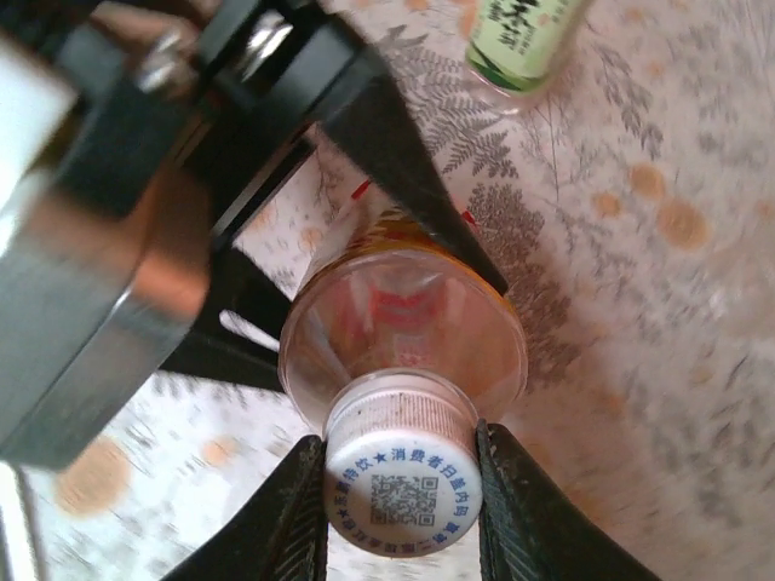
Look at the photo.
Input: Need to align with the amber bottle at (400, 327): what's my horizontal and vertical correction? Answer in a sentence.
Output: Translate 0 millimeters right and 14 millimeters up.
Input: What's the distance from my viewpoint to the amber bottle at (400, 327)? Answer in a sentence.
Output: I'd say 113 millimeters.
